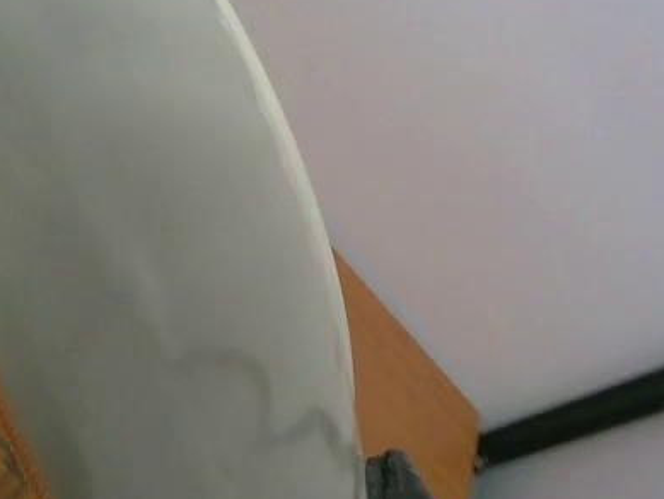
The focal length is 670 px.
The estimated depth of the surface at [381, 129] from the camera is 597mm.
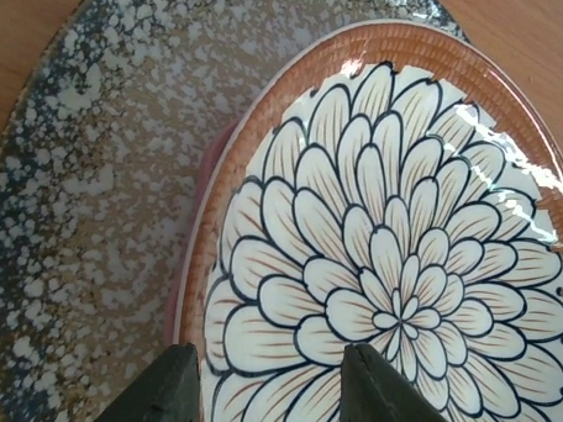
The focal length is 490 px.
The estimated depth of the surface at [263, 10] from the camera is 185mm.
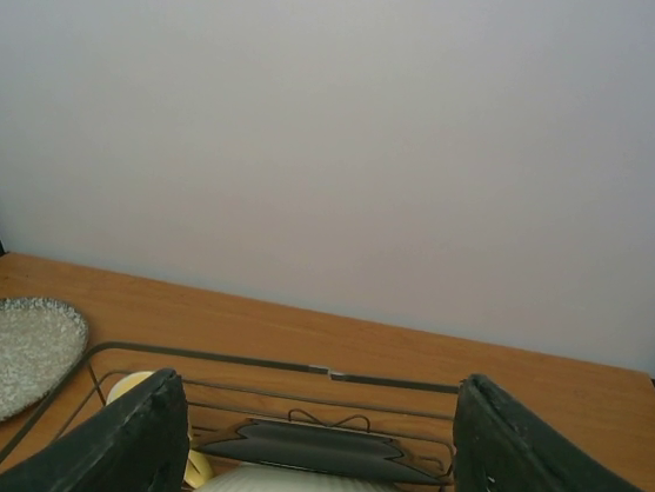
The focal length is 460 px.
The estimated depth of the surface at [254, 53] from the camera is 583mm.
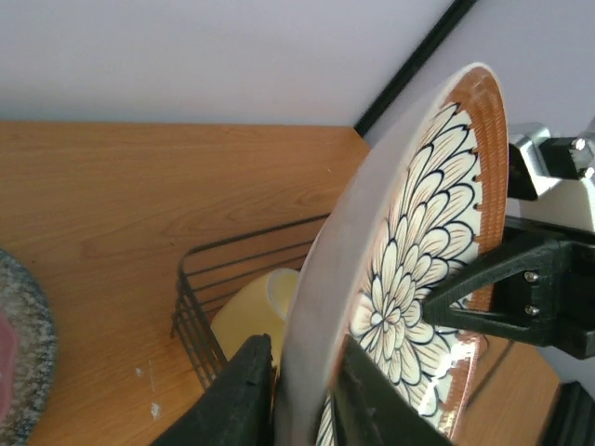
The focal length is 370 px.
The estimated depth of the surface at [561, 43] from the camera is 652mm.
